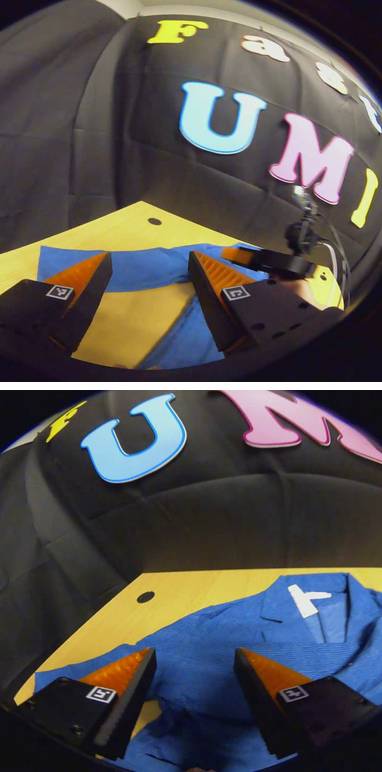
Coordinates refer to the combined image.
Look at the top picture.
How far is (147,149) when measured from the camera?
669 mm

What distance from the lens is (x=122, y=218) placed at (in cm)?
49.4

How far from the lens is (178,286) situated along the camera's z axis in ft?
0.969

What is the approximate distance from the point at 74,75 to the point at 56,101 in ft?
0.552

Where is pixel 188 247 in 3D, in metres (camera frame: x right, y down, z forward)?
(0.001, 0.182, 0.466)

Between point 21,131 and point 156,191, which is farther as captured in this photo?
point 156,191

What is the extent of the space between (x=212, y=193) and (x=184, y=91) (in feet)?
1.558

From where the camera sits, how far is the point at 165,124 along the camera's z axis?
622 mm

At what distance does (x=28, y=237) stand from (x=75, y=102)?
2.354 ft

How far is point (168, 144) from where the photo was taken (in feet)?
2.129

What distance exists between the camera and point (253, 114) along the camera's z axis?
0.557 meters

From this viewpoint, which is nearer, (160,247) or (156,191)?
(160,247)

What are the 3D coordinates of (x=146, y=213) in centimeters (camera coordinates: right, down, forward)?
(-16.1, 9.3, 60.2)

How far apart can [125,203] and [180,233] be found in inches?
15.06

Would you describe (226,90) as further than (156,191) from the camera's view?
No

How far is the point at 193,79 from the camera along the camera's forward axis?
541 millimetres

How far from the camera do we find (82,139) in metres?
0.582

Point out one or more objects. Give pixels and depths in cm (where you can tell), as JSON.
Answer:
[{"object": "pale wooden table", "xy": [124, 233], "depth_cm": 41.6}, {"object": "small black clamp-like mount", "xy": [303, 228]}]
